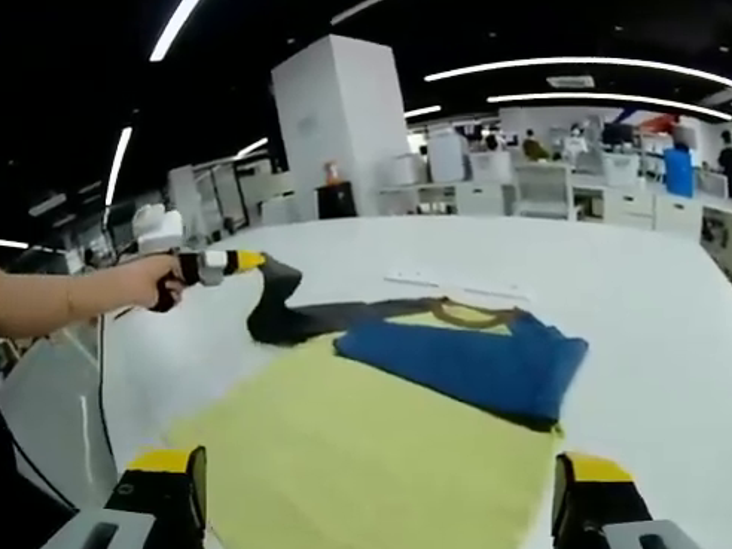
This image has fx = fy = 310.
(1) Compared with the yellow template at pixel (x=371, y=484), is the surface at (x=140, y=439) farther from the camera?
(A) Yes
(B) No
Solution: (A)
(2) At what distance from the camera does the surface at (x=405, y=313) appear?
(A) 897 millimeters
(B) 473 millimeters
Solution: (B)
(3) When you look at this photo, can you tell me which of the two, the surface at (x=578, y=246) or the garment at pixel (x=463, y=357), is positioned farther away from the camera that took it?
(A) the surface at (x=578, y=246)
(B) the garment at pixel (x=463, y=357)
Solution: (A)
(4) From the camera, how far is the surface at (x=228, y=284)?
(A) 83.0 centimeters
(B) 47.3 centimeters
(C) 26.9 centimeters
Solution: (A)
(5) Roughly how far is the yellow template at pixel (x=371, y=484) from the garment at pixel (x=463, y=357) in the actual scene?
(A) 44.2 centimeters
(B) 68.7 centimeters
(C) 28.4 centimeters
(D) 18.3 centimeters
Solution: (D)
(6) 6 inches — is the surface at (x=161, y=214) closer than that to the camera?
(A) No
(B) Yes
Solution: (A)
